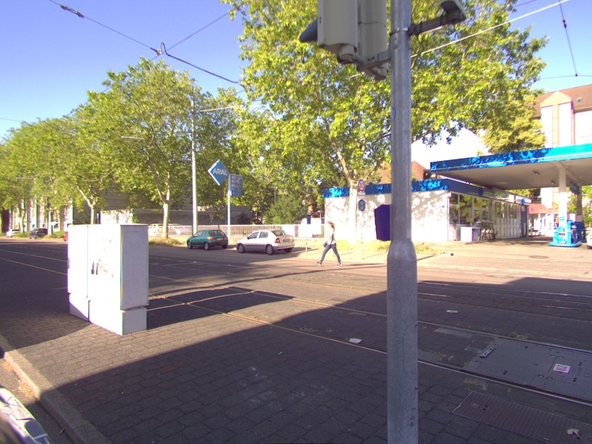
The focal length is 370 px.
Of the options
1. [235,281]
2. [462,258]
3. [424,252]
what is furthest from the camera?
[424,252]

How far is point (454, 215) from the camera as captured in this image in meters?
23.5

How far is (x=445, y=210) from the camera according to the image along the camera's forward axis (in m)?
22.6

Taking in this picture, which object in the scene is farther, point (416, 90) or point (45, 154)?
point (45, 154)

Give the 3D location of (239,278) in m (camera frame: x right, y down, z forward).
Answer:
(-1.45, 1.44, 9.66)

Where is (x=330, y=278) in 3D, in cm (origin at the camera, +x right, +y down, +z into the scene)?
(94, 145, 975)

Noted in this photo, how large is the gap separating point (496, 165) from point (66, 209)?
183 feet

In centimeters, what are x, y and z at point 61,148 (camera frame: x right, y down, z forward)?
(-2403, -732, 3842)

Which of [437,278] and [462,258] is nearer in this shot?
[437,278]

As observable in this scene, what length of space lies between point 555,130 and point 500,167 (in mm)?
36831

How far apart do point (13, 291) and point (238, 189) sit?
24429 mm

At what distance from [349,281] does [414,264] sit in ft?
23.7

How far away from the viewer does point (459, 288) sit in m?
8.00

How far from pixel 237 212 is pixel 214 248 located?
1282 inches

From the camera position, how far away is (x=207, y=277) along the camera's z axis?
1016 cm

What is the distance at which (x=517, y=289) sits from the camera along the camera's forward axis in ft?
25.4

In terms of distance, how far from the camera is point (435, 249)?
62.0 ft

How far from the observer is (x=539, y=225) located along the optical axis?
47.2 meters

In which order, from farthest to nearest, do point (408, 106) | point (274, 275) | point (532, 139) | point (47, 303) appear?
1. point (532, 139)
2. point (274, 275)
3. point (47, 303)
4. point (408, 106)

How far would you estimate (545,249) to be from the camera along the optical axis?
18500mm

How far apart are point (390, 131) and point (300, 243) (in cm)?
2347

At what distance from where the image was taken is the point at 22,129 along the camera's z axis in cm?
5086

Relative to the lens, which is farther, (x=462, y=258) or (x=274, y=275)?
(x=462, y=258)
